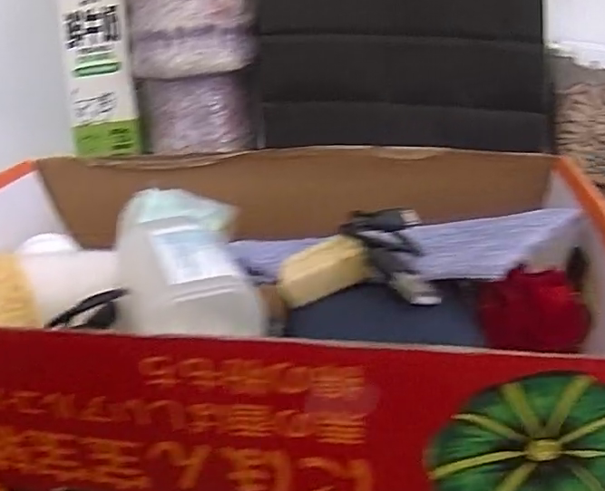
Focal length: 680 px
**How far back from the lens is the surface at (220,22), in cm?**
62.9 cm

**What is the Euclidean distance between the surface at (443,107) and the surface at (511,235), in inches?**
14.7 in

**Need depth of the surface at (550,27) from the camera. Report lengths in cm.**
64.8 cm

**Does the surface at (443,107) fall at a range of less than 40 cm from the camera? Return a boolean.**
false

